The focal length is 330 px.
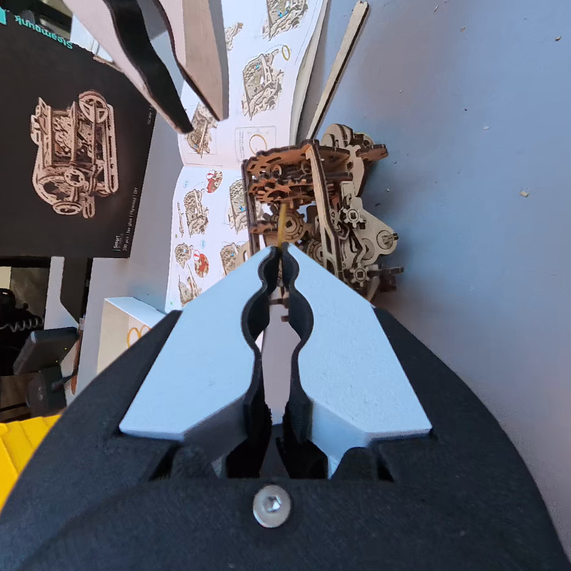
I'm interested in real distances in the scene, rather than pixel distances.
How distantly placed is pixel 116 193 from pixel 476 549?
40.1 centimetres

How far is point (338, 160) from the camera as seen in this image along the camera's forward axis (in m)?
0.17

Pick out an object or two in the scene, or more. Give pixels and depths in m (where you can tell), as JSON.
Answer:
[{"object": "yellow rubber band", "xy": [282, 223]}, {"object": "open instruction booklet", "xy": [264, 64], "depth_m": 0.238}, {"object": "half-built wooden model", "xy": [319, 208], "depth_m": 0.147}, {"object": "grey tabletop", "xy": [526, 267], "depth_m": 0.155}]

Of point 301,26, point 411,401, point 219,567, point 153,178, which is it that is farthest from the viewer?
point 153,178

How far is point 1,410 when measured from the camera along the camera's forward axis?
2538mm

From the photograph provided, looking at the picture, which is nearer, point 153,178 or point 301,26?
point 301,26

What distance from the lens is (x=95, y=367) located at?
0.47 m

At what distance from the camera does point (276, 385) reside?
25.5 cm

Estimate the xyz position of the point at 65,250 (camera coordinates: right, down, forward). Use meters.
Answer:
(-0.231, -0.037, 0.342)

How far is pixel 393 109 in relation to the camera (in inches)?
7.57

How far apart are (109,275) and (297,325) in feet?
1.34

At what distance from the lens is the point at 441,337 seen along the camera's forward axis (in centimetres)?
18.0

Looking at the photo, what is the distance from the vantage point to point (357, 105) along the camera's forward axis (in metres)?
0.21

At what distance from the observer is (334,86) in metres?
0.22

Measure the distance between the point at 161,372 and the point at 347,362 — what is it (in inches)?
1.74

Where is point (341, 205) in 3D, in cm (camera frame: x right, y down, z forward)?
(2.8, -4.1, 16.5)

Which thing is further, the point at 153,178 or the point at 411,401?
the point at 153,178

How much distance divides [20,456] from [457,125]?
1.723ft
